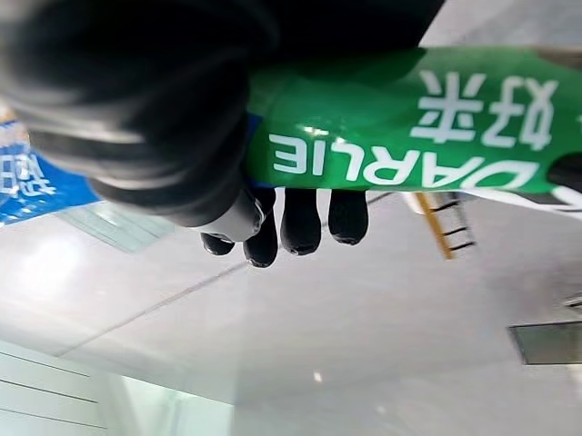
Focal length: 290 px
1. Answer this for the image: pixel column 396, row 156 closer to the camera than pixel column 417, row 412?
yes
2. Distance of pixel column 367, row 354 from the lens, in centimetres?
I'd say 106.3 centimeters.
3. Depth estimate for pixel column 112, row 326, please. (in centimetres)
It's 101.2 centimeters away.
